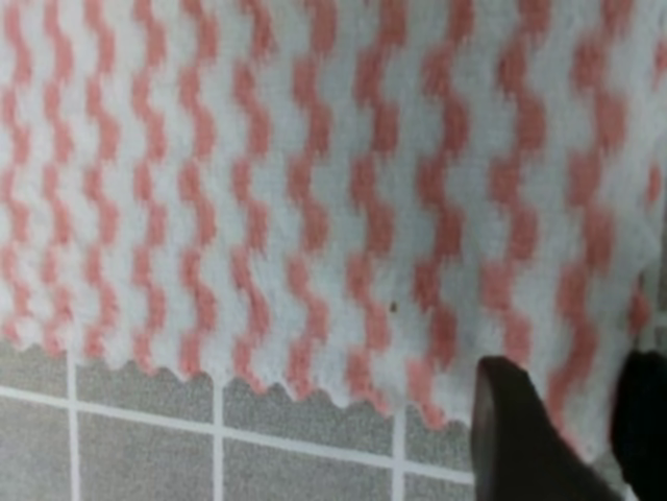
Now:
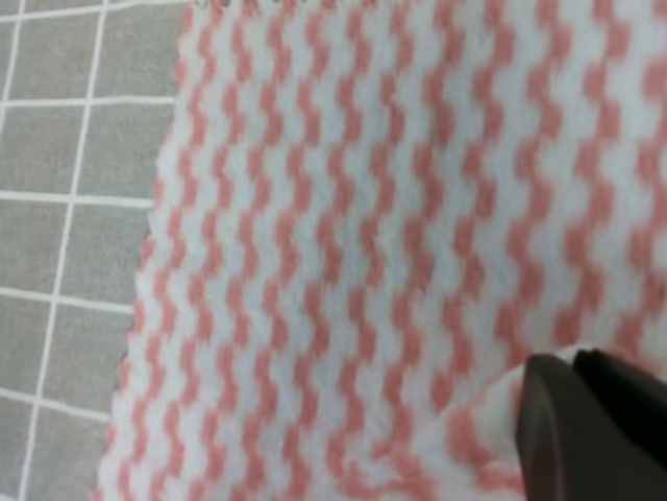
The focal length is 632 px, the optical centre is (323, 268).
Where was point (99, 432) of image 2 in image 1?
out of view
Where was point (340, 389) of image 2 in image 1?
[136, 18]
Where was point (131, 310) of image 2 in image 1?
out of view
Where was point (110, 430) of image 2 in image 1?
out of view
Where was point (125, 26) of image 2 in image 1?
out of view
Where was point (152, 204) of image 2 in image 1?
out of view
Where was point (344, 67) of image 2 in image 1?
out of view
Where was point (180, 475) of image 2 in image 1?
out of view
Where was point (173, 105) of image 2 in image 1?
out of view
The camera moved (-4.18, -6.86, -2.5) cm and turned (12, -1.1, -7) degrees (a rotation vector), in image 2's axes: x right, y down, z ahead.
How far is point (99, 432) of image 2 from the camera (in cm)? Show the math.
In image 1: out of view, so can't triangulate
Depth by eye ~ 22.8 cm
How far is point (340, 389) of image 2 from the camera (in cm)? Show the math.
In image 1: (136, 18)
Lens distortion: small
Corrected for the turn = (136, 18) rotated by (-12, 1.1, 7) degrees = (182, 143)
Parallax in y = 143 - 389 = -246 px
Pixels from centre = 143 - 268 = -125 px
Depth = (focal length * move down - pixels from centre * move ahead) / parallax = (632 * (-6.86) - (-125) * (-2.5)) / (-246) = (-4335.52 - 312.5) / (-246) = -4648.02 / (-246) = 18.9 cm
